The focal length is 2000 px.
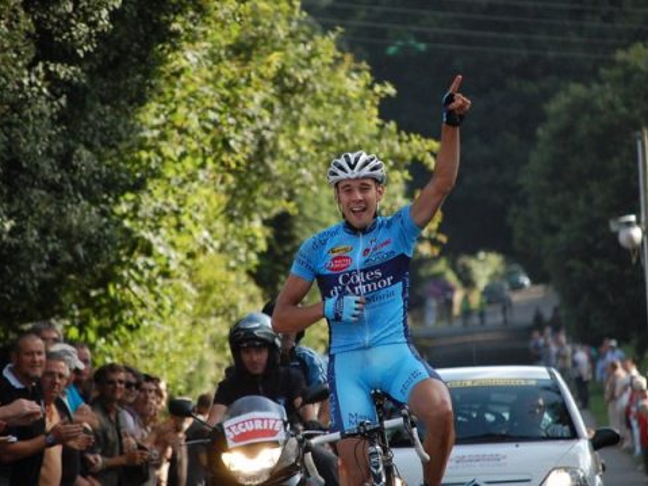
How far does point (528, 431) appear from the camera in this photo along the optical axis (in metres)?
15.8

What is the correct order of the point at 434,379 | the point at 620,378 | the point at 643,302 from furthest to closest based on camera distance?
1. the point at 643,302
2. the point at 620,378
3. the point at 434,379

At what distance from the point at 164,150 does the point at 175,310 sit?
3432 millimetres

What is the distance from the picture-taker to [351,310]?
9.75 meters

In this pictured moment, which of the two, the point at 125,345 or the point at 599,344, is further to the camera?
the point at 599,344

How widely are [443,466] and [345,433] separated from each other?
70cm

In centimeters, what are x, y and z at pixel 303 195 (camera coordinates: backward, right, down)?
(-4875, -50, -116)

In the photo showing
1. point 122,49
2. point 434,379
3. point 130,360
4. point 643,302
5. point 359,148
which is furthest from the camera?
point 643,302

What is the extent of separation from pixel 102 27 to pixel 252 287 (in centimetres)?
2234

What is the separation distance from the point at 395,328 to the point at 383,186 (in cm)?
78

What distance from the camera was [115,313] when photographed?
2912cm

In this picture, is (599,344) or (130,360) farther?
(599,344)

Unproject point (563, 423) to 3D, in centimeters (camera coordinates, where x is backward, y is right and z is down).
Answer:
(-1585, 190, 143)

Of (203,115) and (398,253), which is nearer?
(398,253)

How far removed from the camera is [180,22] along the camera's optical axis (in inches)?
1072

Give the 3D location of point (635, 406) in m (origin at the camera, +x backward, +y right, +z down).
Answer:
(-33.44, 5.21, 2.74)

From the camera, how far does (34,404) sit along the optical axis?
40.8 ft

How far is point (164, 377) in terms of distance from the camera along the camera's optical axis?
33.4 metres

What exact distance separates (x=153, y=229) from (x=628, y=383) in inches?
452

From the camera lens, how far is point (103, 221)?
80.9 ft

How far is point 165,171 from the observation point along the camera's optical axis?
30.7 meters

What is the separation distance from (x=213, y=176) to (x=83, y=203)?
42.8 ft

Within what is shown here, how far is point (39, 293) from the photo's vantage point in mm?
26028
